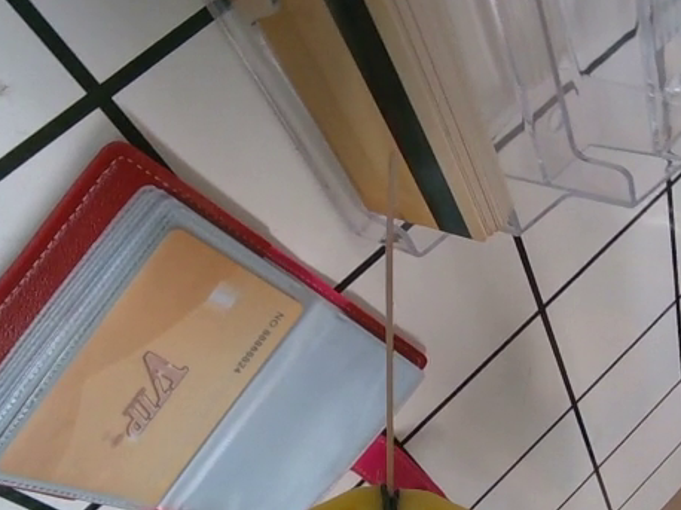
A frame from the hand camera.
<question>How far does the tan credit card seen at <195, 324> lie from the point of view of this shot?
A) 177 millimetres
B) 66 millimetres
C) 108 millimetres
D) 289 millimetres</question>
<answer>A)</answer>
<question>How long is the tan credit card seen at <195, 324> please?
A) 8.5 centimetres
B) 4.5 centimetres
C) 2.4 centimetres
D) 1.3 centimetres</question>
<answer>A)</answer>
